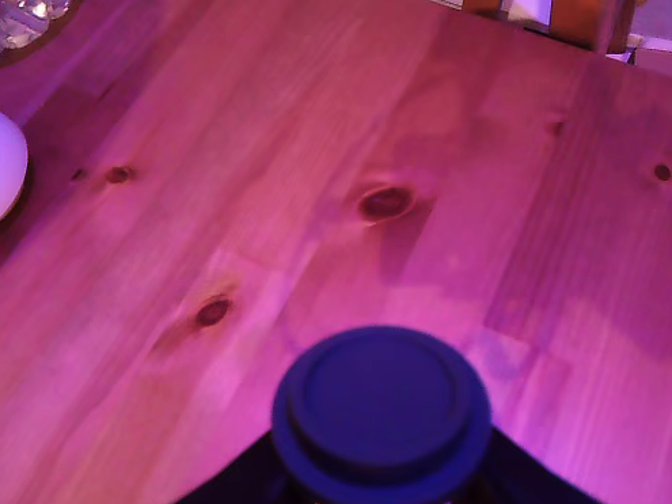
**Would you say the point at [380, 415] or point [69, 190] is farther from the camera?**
point [69, 190]

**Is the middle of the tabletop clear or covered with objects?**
The middle of the tabletop is clear.

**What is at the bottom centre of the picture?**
A round, dark blue disc-shaped object

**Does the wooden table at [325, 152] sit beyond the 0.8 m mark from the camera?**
no

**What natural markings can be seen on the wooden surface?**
It has wood grain with several dark oval knots.

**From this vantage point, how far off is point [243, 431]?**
0.268 m

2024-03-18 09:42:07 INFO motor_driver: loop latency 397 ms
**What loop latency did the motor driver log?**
397 ms

